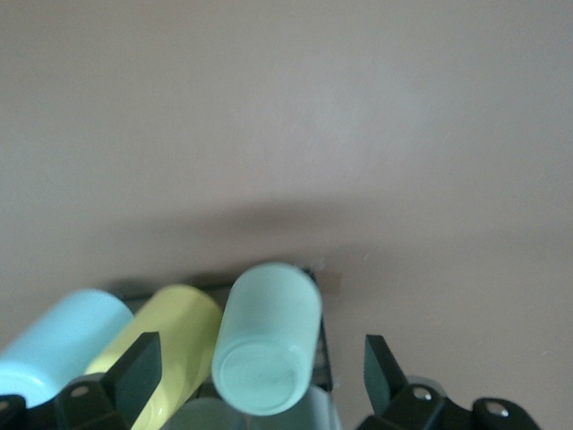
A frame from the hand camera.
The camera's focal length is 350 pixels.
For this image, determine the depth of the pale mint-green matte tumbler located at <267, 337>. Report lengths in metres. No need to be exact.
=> 0.20 m
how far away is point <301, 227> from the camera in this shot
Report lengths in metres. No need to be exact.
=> 0.35 m
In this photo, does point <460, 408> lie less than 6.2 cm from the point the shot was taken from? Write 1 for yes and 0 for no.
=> 0
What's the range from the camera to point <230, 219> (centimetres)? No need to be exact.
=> 35 cm
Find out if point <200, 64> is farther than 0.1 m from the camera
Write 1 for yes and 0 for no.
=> 1
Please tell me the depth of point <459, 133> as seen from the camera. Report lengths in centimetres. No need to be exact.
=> 33 cm
